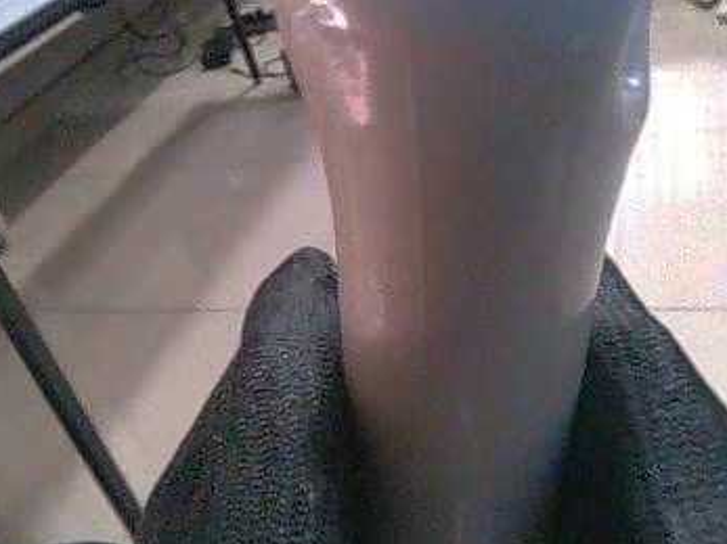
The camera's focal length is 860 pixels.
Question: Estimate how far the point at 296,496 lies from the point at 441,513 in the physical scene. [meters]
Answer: 0.014 m

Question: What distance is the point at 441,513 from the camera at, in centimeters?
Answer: 7.0 cm

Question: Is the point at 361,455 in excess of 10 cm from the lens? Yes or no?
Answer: no

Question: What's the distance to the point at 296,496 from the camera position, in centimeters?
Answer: 6.2 cm

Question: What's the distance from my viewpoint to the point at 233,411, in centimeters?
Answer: 7.0 cm

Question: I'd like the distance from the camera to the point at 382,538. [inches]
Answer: 2.9 in

